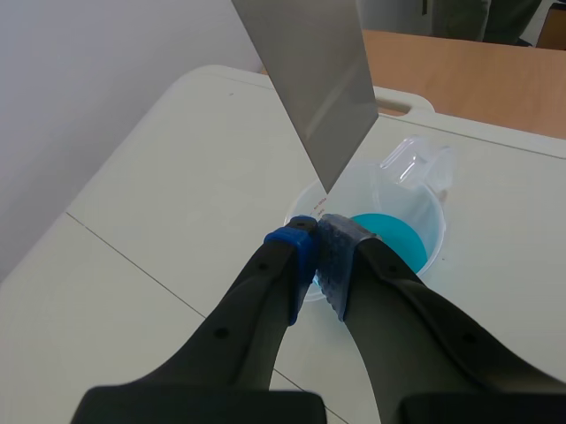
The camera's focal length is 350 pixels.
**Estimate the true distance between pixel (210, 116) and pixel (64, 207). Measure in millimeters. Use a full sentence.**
The distance from pixel (210, 116) to pixel (64, 207) is 302mm.

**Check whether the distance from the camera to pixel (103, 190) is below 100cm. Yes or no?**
Yes

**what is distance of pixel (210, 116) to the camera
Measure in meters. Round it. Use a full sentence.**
Pixel (210, 116) sits 0.43m from the camera.

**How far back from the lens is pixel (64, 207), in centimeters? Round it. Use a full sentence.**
From where the picture was taken, pixel (64, 207) is about 55cm away.

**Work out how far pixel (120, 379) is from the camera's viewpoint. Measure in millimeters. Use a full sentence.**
Looking through the camera, pixel (120, 379) is about 302mm away.

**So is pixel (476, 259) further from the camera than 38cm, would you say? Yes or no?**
No

